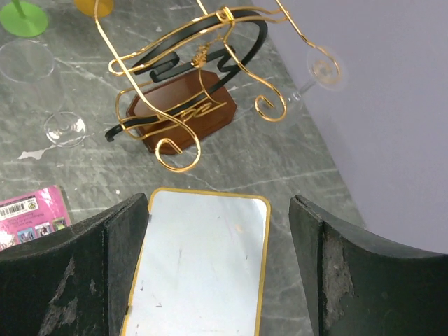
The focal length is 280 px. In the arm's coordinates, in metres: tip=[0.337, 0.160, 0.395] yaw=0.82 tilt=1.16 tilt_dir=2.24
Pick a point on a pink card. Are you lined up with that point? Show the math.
Pink card: pixel (33, 215)
Going straight down, the gripper lands at: (159, 224)
Error right in the picture ~ -0.195 m
Error up in the picture ~ 0.011 m
Picture right, in the arm's axes = (cos(yaw), sin(yaw)) = (cos(0.82), sin(0.82)) = (0.682, 0.731)
Picture up, in the arm's axes = (-sin(yaw), cos(yaw)) = (-0.731, 0.682)
Move = error right * picture right + error up * picture up = -0.195 * (0.682, 0.731) + 0.011 * (-0.731, 0.682) = (-0.141, -0.135) m
Target = tip + move = (0.337, 0.160) + (-0.141, -0.135) = (0.196, 0.025) m
Length of the move = sqrt((-0.141)**2 + (-0.135)**2) = 0.195 m
Lined up (within 0.02 m)? 0.195 >= 0.02, so no
